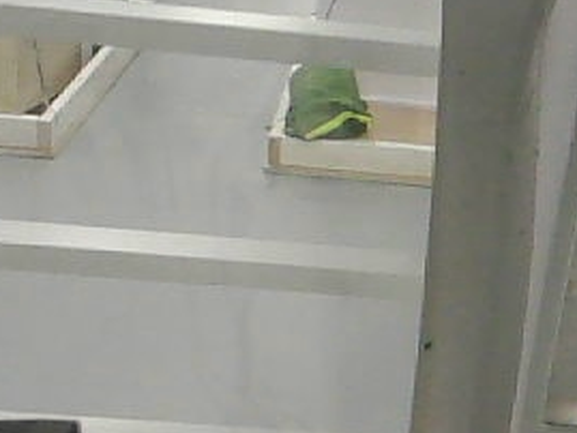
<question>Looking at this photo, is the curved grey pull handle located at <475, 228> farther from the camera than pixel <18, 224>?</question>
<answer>No</answer>
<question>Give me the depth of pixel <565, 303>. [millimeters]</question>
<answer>In camera coordinates, pixel <565, 303> has a depth of 279 millimeters.</answer>
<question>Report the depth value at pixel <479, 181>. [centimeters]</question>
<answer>Relative to the camera, pixel <479, 181> sits at a depth of 22.1 centimeters.</answer>
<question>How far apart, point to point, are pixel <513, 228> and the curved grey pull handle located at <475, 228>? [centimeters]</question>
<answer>The estimated distance from the curved grey pull handle located at <475, 228> to pixel <513, 228> is 0.9 centimeters.</answer>
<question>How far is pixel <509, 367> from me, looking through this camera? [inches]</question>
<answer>Pixel <509, 367> sits 9.5 inches from the camera.</answer>
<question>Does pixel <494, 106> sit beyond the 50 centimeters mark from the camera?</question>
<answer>No</answer>
